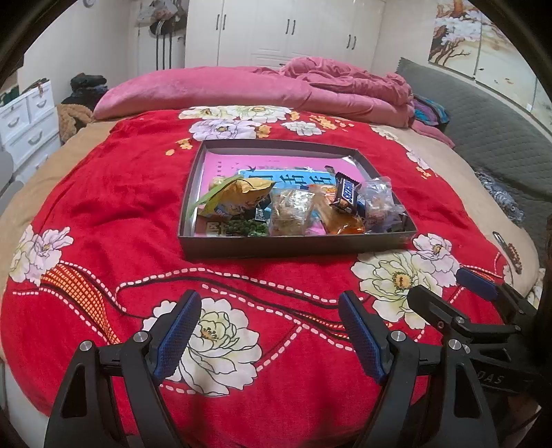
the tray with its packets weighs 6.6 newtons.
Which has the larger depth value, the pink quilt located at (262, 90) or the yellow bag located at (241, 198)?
The pink quilt

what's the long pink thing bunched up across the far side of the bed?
a rolled-up quilt or blanket

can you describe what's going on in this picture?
a shallow, dark-rimmed tray holding a bunch of packets sits on a red floral blanket spread over a bed. black gripper parts reach in from the bottom and right edges. behind the bed there are white cupboards, with a white chest of drawers off to the left.

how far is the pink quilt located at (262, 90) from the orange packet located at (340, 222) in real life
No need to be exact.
59 cm

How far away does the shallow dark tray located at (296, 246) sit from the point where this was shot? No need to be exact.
22 cm

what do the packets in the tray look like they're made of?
they look like thin, shiny plastic, some of it see-through.

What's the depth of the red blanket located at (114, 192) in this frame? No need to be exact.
26 cm

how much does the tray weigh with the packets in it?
6.6 newtons

